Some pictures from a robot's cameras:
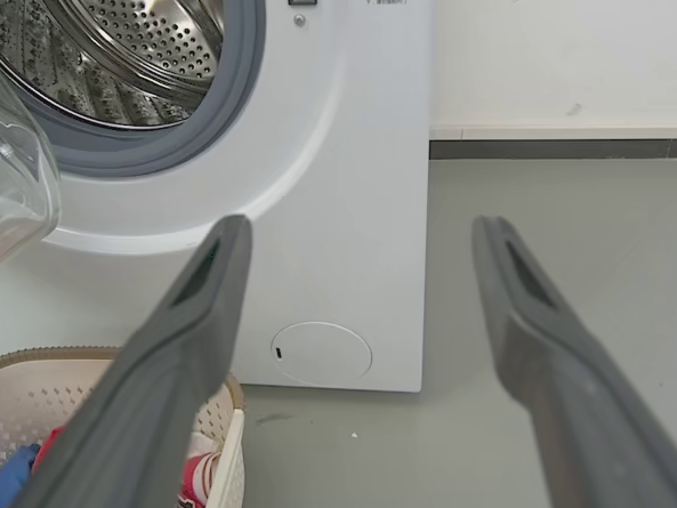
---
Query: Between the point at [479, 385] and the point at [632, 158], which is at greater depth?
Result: The point at [632, 158].
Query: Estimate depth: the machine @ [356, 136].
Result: 45.6 centimeters.
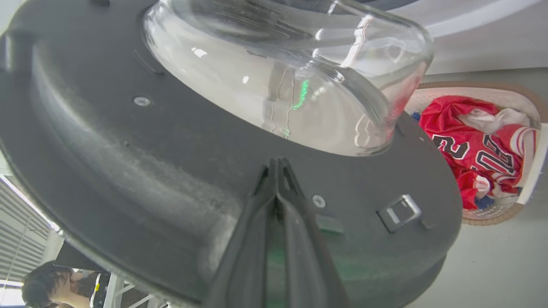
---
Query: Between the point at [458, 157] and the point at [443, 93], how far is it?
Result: 12.5 centimeters.
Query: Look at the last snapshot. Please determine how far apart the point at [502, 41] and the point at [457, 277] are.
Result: 46.9 centimeters.
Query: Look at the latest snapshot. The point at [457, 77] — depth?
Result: 43.1 centimeters.
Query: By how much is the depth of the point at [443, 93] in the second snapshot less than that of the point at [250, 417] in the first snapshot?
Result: 29.2 centimeters.
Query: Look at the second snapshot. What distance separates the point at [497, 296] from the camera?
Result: 37.9 centimeters.
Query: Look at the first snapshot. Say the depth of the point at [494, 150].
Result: 109.1 centimeters.
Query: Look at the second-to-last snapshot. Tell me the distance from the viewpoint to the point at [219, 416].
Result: 56.9 centimeters.
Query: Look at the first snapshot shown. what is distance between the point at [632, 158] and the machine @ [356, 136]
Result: 83.5 centimeters.
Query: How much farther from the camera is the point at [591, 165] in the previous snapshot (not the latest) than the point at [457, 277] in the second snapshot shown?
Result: 62.4 centimeters.
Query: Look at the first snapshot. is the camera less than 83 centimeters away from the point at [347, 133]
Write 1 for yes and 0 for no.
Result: 1
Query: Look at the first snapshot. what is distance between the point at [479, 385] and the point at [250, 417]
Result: 27.6 centimeters.
